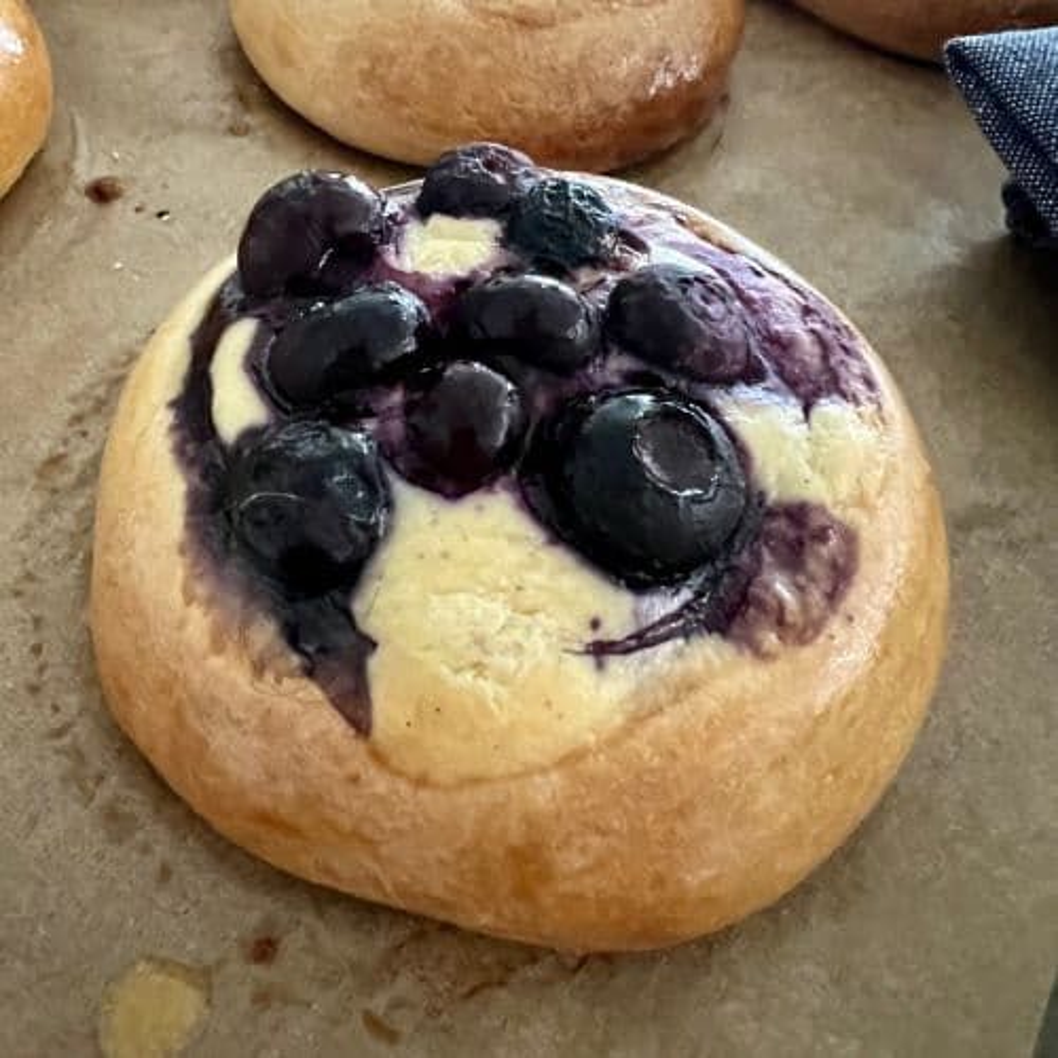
Does the round bun seen at [523, 707] have a width larger than 5 cm?
A. No B. Yes
B.
How wide does the blueberry seen at [637, 483] measure in centimetres?
1.8 cm
How far do you reckon the blueberry pastry seen at [517, 557] is from the round bun seen at [523, 707] in centimetres?
1.4 cm
Would the blueberry pastry seen at [517, 557] make it through a 21 cm-wide passage?
A. No B. Yes
B.
Need depth of the round bun seen at [523, 707] from the camera.
A. 21.5 cm B. 41.9 cm
A.
